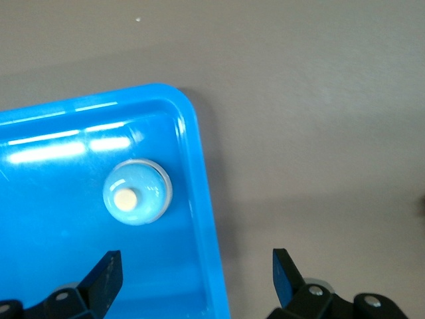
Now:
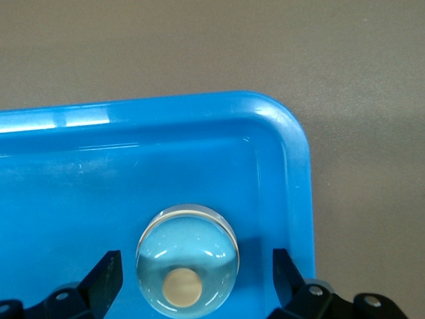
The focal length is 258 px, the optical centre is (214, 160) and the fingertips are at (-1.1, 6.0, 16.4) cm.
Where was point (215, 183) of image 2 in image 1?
[154, 144]
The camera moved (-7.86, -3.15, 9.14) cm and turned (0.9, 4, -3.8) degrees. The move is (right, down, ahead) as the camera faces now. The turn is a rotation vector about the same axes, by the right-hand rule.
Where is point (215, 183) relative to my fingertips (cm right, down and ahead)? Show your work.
Match in image 1: (154, 144)
Lens distortion: small
Corrected for the turn = (154, 144) rotated by (-0.9, -4, 3.8) degrees = (136, 143)
Disparity in x = 136 − 215 = -79 px
Pixels from centre = 136 − 214 = -78 px
Depth = (focal length × move right − pixels from centre × move ahead) ÷ disparity = (258 × (-7.86) − (-78) × 9.14) ÷ (-79) = (-2027.88 − (-712.92)) ÷ (-79) = -1314.96 ÷ (-79) = 16.6 cm
Right of the camera = (x − centre x) × depth ÷ focal length = (215 − 214) × 16.6 ÷ 258 = 0.1 cm
Down from the camera = (y − centre y) × depth ÷ focal length = (183 − 160) × 16.6 ÷ 258 = 1.5 cm
From the fingertips = (right, down, depth) − fingertips = (0.1, 1.5, 16.6) − (-1.1, 6.0, 16.4) = (1.2, -4.5, 0.2) cm
Between the fingers? no
